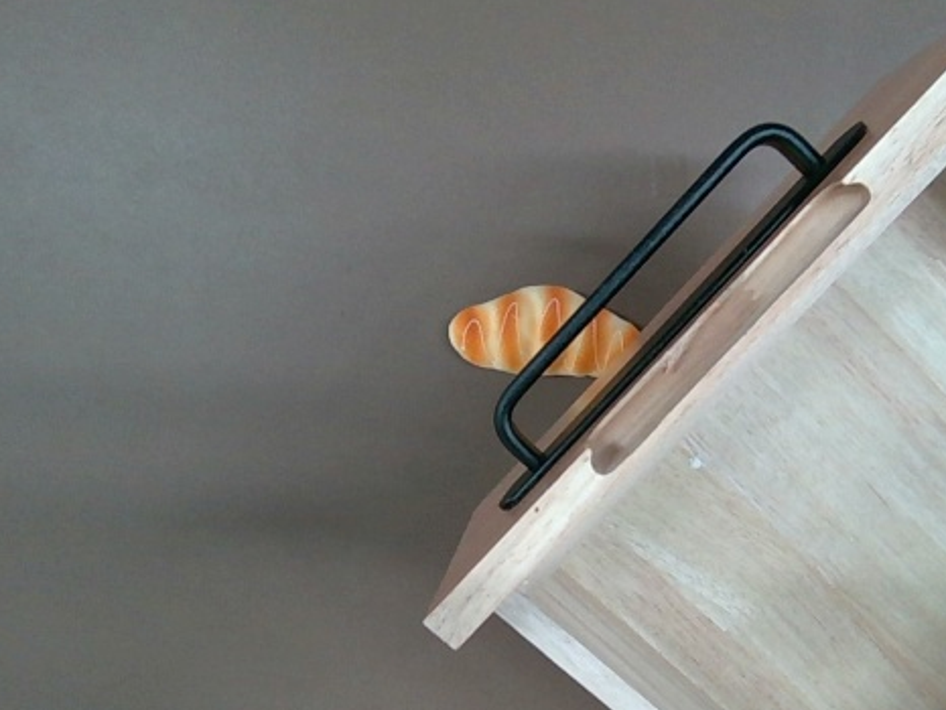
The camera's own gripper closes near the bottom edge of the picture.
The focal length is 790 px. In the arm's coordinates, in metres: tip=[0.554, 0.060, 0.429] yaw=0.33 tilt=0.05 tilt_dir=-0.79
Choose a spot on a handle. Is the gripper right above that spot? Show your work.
Handle: at (679, 216)
Where the gripper would land: (546, 528)
Error right in the picture ≈ 0.051 m
Error up in the picture ≈ 0.107 m
Picture right, in the arm's axes = (cos(yaw), sin(yaw)) = (cos(0.33), sin(0.33)) = (0.946, 0.324)
Picture up, in the arm's axes = (-sin(yaw), cos(yaw)) = (-0.324, 0.946)
Move = error right × picture right + error up × picture up = 0.051 × (0.946, 0.324) + 0.107 × (-0.324, 0.946) = (0.014, 0.118) m
Target = tip + move = (0.554, 0.060) + (0.014, 0.118) = (0.568, 0.178) m
Distance to move = √(0.014² + 0.118²) = 0.119 m
Lined up (within 0.02 m)? 0.119 ≥ 0.02, so no
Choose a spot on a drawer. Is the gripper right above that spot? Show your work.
Drawer: at (888, 493)
Where the gripper would land: (546, 528)
Error right in the picture ≈ 0.167 m
Error up in the picture ≈ -0.024 m (as if seen from straight overhead; perspective puts the point's pixel above the landing spot)
Picture right, in the arm's axes = (cos(yaw), sin(yaw)) = (cos(0.33), sin(0.33)) = (0.946, 0.324)
Picture up, in the arm's axes = (-sin(yaw), cos(yaw)) = (-0.324, 0.946)
Move = error right × picture right + error up × picture up = 0.167 × (0.946, 0.324) + (-0.024) × (-0.324, 0.946) = (0.166, 0.031) m
Target = tip + move = (0.554, 0.060) + (0.166, 0.031) = (0.720, 0.091) m
Distance to move = √(0.166² + 0.031²) = 0.169 m
Lined up (within 0.02 m)? 0.169 ≥ 0.02, so no
